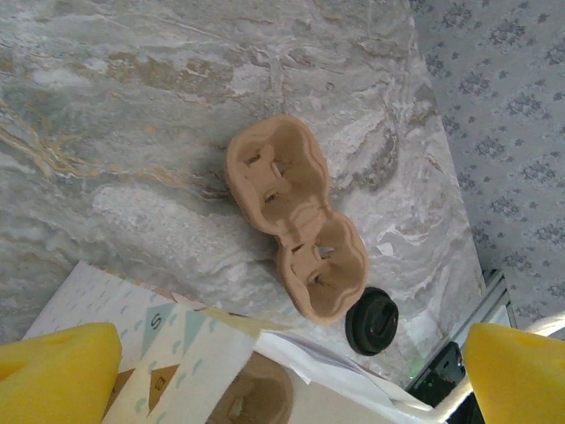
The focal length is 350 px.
If a horizontal line swept down the image from its top edge, which would it touch first, the cardboard carrier at pixel [296, 225] or the loose lid at pixel [371, 322]? the cardboard carrier
If the two vertical halves of the frame changed places, would the loose lid at pixel [371, 322] be found to the right of the centre line? no
If a marble started at the loose lid at pixel [371, 322] and rolled straight toward the left edge of the photo, would it cross the photo's centre line? yes
